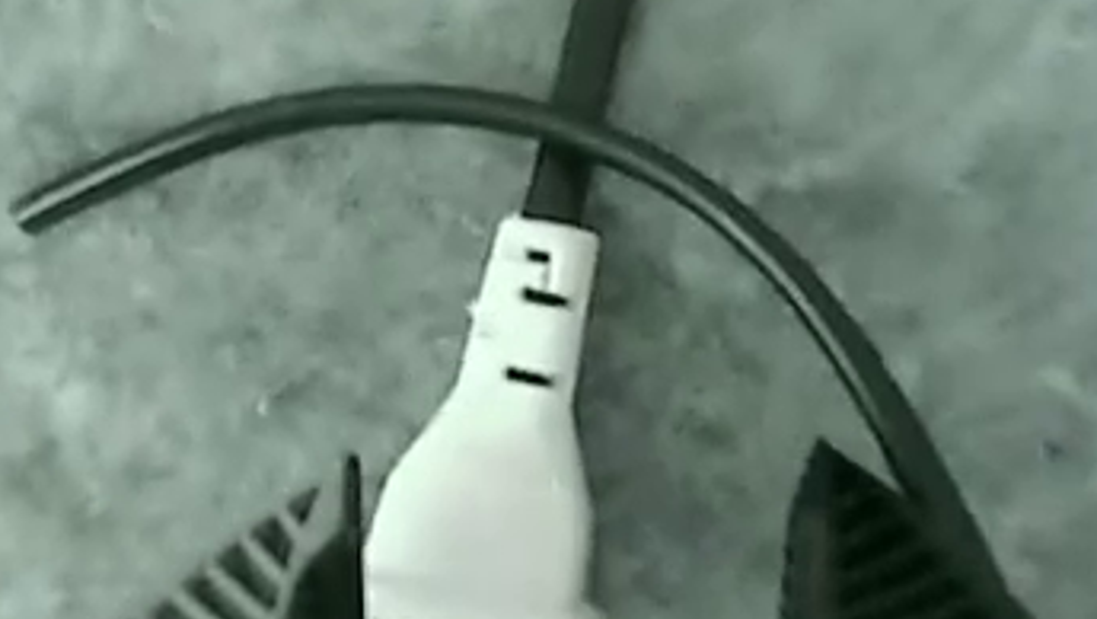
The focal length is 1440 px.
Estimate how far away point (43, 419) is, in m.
0.14
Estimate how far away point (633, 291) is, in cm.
13.0
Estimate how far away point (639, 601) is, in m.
0.13
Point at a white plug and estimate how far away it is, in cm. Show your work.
Location: (479, 531)
Edges: (380, 507), (590, 520)
Size in pixels = √((590 − 380)² + (520 − 507)²) = 210 px
Actual size ≈ 1.9 cm
Depth = focal length × actual size / size in pixels = 1440 × 1.9 / 210 = 13.0 cm
